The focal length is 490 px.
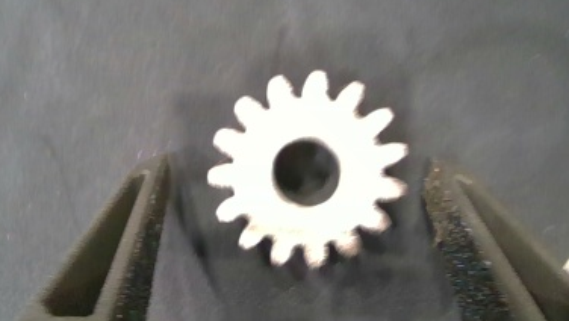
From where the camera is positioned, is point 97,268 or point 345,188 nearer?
point 97,268

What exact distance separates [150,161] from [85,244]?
3.6cm

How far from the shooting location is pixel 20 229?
0.133 m

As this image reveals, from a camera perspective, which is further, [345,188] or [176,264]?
[176,264]

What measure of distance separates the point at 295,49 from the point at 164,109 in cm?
3.8

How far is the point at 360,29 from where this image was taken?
0.427 feet

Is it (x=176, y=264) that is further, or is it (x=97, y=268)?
(x=176, y=264)

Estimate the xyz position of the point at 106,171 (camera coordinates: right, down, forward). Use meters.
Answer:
(-0.049, 0.003, 0.132)

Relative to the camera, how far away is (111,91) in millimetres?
130

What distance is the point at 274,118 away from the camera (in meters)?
0.109

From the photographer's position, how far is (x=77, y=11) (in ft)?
0.422

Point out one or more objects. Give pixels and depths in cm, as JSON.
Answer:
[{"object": "loose gear", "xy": [306, 170], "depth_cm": 13.1}]

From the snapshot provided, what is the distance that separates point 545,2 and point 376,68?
0.046 metres

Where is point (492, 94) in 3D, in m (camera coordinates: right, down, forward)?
(0.054, -0.017, 0.132)

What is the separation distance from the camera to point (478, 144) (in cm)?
13.3

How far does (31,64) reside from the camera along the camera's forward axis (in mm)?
130

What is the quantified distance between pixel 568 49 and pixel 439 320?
0.079m

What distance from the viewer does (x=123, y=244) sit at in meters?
0.089
